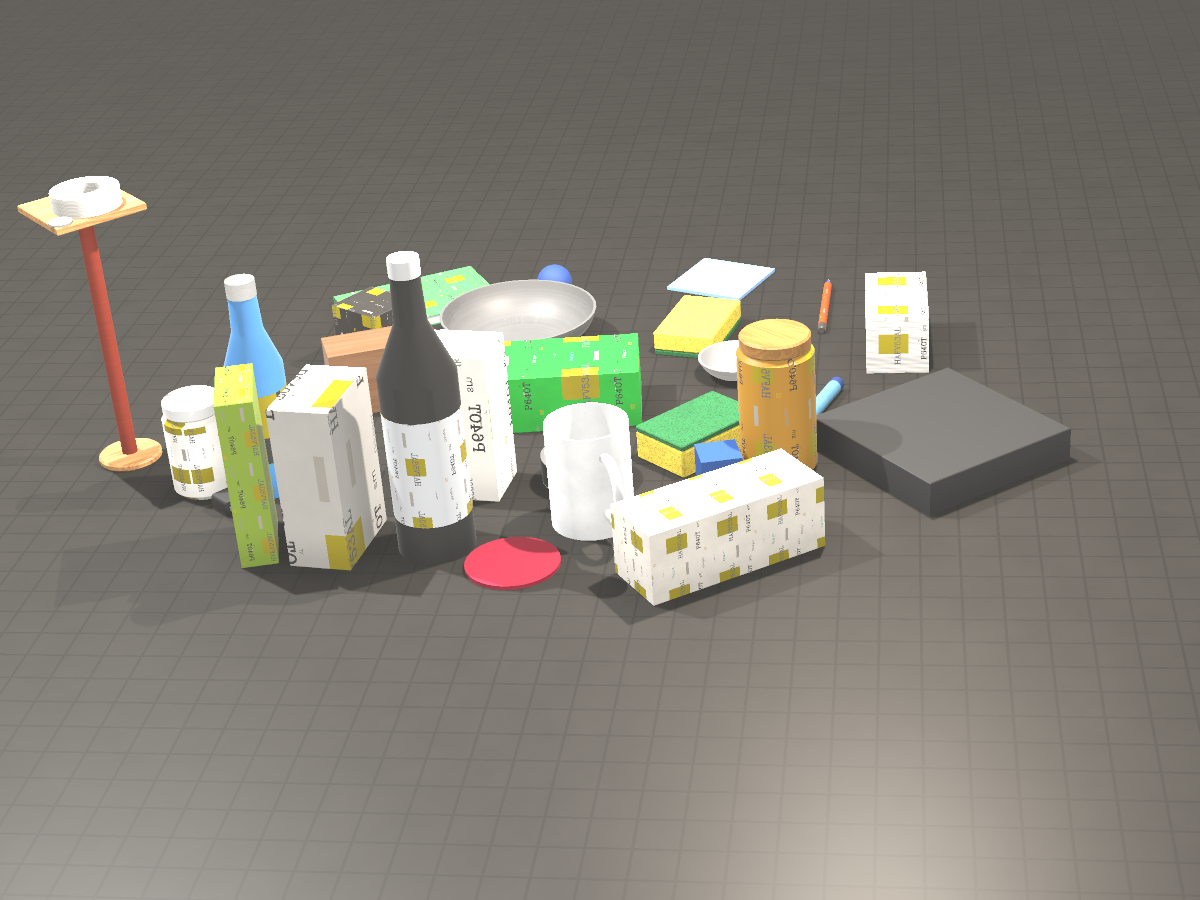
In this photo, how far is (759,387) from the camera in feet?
6.671

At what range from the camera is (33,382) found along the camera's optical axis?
2426 mm

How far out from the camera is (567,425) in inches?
79.96

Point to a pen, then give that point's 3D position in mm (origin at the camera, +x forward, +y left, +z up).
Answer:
(824, 307), at (2433, -263, 167)

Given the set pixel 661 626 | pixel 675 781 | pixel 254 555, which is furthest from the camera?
pixel 254 555

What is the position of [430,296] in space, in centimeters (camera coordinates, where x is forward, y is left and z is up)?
(253.8, 20.7, 18.8)

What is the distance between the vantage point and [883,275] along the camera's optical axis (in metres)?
2.355

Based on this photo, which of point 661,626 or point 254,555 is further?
point 254,555

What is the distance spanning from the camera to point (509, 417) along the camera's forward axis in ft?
6.908

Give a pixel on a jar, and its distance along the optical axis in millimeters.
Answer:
[193,442], 2100 millimeters

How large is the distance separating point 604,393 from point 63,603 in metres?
0.598

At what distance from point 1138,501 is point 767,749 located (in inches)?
20.88

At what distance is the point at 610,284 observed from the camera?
8.411 ft

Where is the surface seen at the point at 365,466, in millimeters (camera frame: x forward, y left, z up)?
(2007, 226, -16)

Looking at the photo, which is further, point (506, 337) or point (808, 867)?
point (506, 337)

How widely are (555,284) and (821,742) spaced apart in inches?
36.27

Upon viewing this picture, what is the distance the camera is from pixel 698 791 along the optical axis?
1.642 meters

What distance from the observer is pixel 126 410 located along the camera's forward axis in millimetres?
2202

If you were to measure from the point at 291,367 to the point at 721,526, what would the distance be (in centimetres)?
71.8
